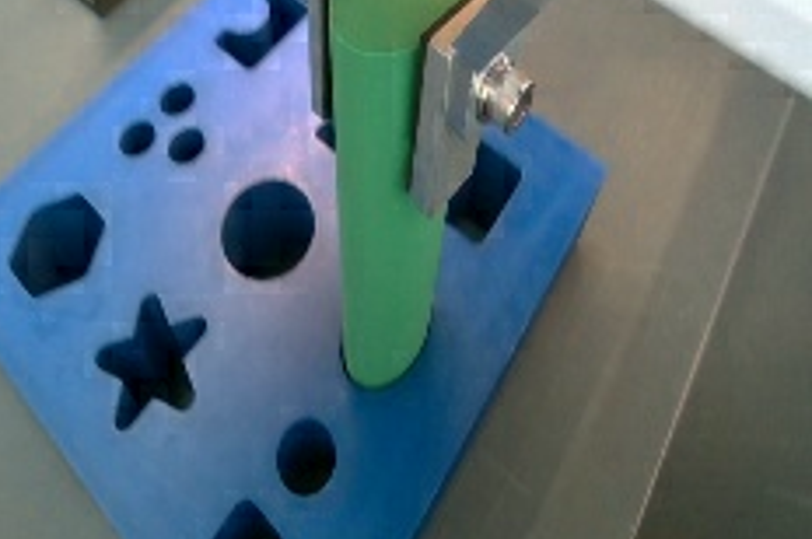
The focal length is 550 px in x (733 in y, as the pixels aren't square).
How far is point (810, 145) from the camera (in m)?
0.299
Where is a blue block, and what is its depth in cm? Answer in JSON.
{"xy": [211, 411], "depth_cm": 21.6}
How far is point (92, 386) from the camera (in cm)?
22.1
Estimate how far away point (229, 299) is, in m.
0.237
